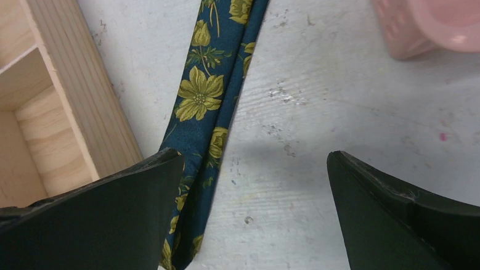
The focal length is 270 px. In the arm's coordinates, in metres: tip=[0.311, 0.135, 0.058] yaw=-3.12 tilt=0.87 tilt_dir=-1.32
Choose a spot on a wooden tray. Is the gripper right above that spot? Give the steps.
Wooden tray: pixel (68, 143)
Where the gripper would land: (273, 143)
Offset right in the image ≈ -0.191 m
Offset up in the image ≈ -0.006 m
Image right, in the arm's axes = (cos(yaw), sin(yaw)) = (cos(-3.12), sin(-3.12)) = (-1.000, -0.022)
Image up, in the arm's axes = (-sin(yaw), cos(yaw)) = (0.022, -1.000)
Move = offset right × image right + offset up × image up = -0.191 × (-1.000, -0.022) + (-0.006) × (0.022, -1.000) = (0.191, 0.010) m
New position = tip + move = (0.311, 0.135) + (0.191, 0.010) = (0.502, 0.145) m
Length of the move = √(0.191² + 0.010²) = 0.191 m
Lined up (within 0.02 m)? 0.191 ≥ 0.02, so no
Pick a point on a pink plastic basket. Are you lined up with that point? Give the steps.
Pink plastic basket: pixel (454, 12)
Where the gripper would land: (273, 143)
Offset right in the image ≈ 0.117 m
Offset up in the image ≈ 0.086 m
Image right, in the arm's axes = (cos(yaw), sin(yaw)) = (cos(-3.12), sin(-3.12)) = (-1.000, -0.022)
Image up, in the arm's axes = (-sin(yaw), cos(yaw)) = (0.022, -1.000)
Move = offset right × image right + offset up × image up = 0.117 × (-1.000, -0.022) + 0.086 × (0.022, -1.000) = (-0.115, -0.089) m
New position = tip + move = (0.311, 0.135) + (-0.115, -0.089) = (0.196, 0.046) m
Length of the move = √((-0.115)² + (-0.089)²) = 0.145 m
Lined up (within 0.02 m)? 0.145 ≥ 0.02, so no
